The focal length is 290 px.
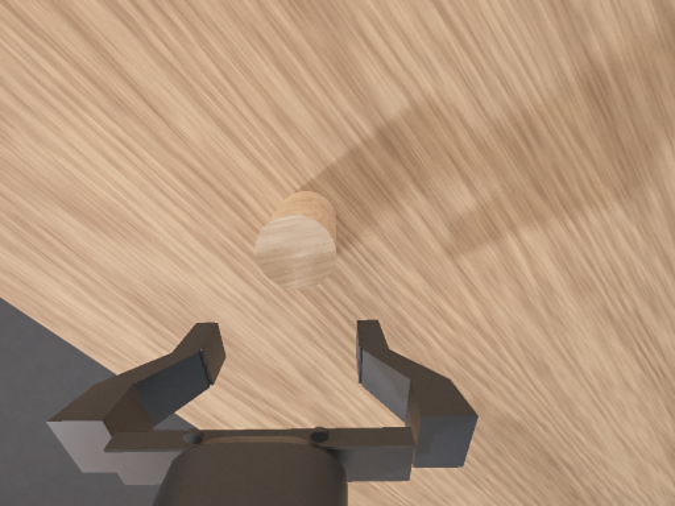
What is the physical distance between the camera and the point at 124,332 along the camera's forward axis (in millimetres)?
177

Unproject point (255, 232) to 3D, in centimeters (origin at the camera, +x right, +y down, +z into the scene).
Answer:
(-4.3, -1.1, 15.3)

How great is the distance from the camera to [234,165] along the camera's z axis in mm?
140

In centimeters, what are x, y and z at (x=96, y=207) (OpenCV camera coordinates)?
(-12.2, -2.3, 14.7)

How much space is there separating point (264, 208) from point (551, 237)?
0.152 m

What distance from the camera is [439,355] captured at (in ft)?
0.604

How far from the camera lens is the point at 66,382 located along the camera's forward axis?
3.736ft

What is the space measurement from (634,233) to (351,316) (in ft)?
0.517

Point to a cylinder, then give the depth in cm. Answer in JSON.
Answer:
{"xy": [298, 241], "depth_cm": 10.7}

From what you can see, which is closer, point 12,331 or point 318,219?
point 318,219

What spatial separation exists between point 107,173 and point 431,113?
15.6 cm

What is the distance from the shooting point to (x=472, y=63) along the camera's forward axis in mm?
124

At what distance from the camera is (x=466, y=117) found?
13.2 cm

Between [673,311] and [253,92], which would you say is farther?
[673,311]

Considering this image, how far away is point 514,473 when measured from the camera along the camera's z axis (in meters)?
0.230

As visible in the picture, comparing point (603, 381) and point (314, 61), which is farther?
point (603, 381)

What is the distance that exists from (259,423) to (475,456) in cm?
16.5

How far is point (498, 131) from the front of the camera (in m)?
0.134
